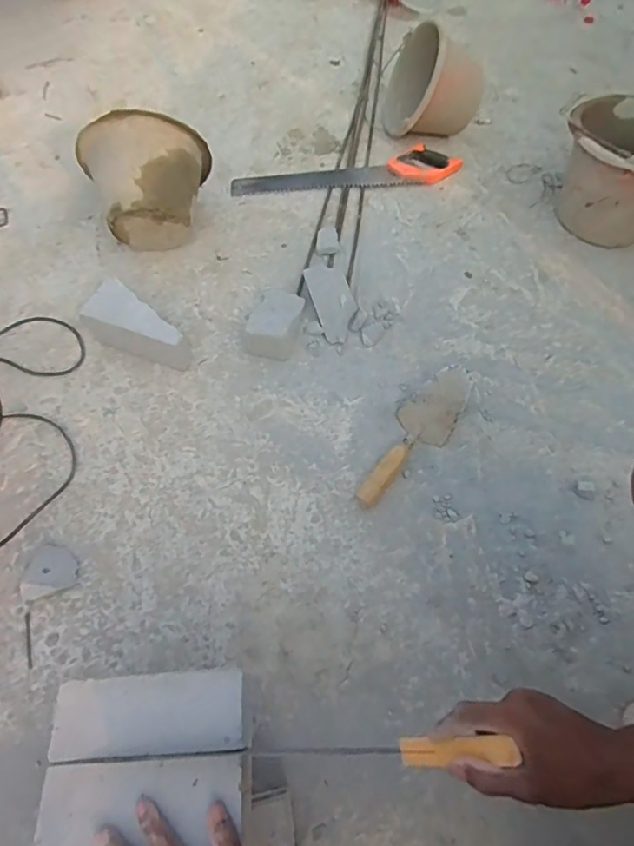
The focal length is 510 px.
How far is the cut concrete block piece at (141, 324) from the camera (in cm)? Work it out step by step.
Opposite edges: (95, 291), (188, 369)
Real size ≈ 22.0 cm
Size in pixels = √((188 - 95)² + (369 - 291)²) = 121 px
Distance = focal length · real size / size in pixels = 510 · 22.0 / 121 = 92.7 cm
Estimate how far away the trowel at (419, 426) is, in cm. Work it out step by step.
Opposite edges: (357, 490), (470, 391)
Real size ≈ 24.1 cm
Size in pixels = √((470 - 357)² + (490 - 391)²) = 150 px
Distance = focal length · real size / size in pixels = 510 · 24.1 / 150 = 81.9 cm
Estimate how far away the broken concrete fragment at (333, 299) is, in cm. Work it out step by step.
Opposite edges: (314, 264), (343, 342)
Real size ≈ 16.2 cm
Size in pixels = √((343 - 314)² + (342 - 264)²) = 83 px
Distance = focal length · real size / size in pixels = 510 · 16.2 / 83 = 99.5 cm
